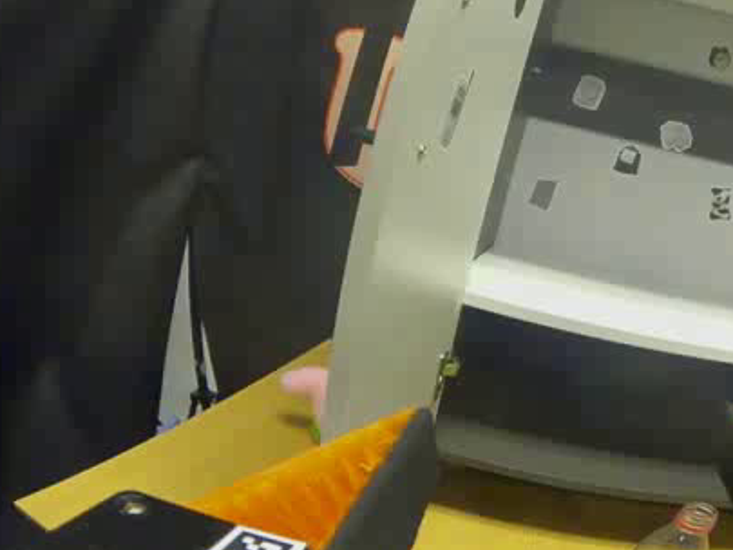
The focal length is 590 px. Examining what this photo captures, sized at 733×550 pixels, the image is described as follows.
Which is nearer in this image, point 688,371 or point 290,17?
point 688,371

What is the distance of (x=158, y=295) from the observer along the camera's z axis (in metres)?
1.091

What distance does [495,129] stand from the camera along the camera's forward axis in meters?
0.465

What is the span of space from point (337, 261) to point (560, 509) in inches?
25.80

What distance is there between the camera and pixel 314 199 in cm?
111.0

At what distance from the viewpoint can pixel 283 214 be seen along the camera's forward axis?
1.141 m

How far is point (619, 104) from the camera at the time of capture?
697 mm

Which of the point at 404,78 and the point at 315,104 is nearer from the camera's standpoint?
the point at 404,78

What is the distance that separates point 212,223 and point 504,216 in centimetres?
62.3

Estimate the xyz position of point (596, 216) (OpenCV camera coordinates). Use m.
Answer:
(0.316, -0.088, 0.751)

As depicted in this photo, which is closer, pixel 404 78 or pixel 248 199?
pixel 404 78

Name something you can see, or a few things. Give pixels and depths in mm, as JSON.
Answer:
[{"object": "open cabinet", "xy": [688, 326], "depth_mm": 540}]

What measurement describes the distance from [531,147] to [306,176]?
0.487 meters

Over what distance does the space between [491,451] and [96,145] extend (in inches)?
30.47

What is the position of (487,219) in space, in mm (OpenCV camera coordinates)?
(147, -76, 688)

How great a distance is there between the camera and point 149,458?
0.645m

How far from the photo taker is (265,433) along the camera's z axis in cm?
76.7

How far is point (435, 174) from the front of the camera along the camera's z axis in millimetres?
360
